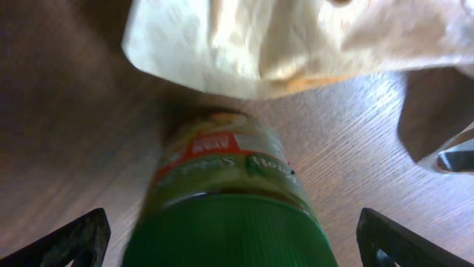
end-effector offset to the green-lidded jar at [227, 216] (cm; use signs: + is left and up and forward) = 0.1, 2.8, -2.7
